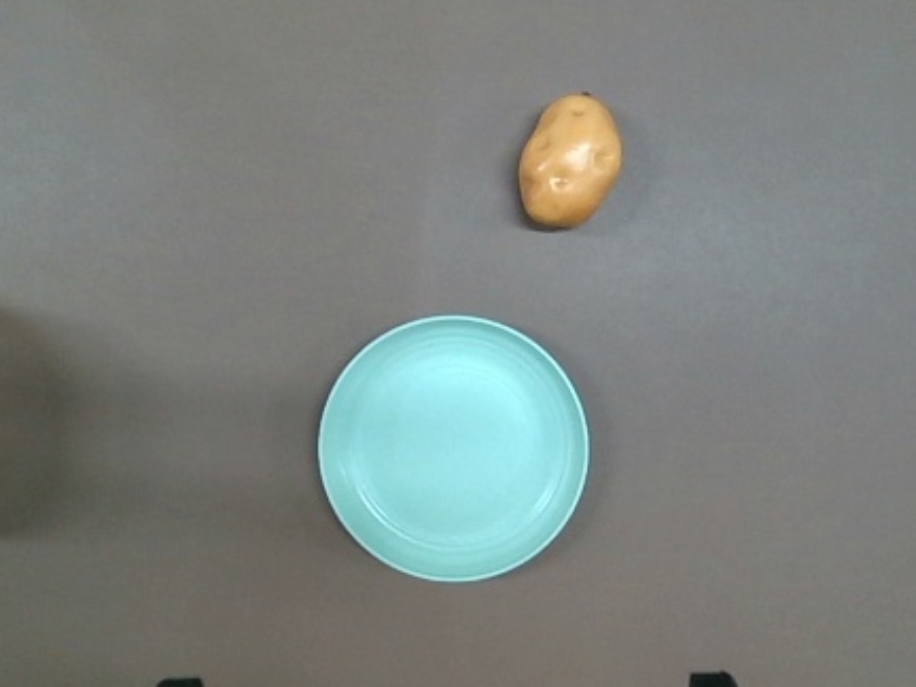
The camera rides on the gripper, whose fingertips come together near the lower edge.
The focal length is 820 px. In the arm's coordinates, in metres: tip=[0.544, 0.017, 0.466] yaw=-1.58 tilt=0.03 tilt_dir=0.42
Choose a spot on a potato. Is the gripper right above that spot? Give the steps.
Potato: pixel (567, 162)
Where the gripper would land: (505, 395)
Gap right in the picture ≈ 0.047 m
Gap up in the picture ≈ 0.161 m
Picture right, in the arm's axes = (cos(yaw), sin(yaw)) = (cos(-1.58), sin(-1.58)) = (-0.009, -1.000)
Picture up, in the arm's axes = (-sin(yaw), cos(yaw)) = (1.000, -0.009)
Move = gap right * picture right + gap up * picture up = 0.047 * (-0.009, -1.000) + 0.161 * (1.000, -0.009) = (0.161, -0.048) m
New position = tip + move = (0.544, 0.017) + (0.161, -0.048) = (0.705, -0.031) m
Distance to move = sqrt(0.161^2 + (-0.048)^2) = 0.168 m
Lined up (within 0.02 m)? 0.168 >= 0.02, so no
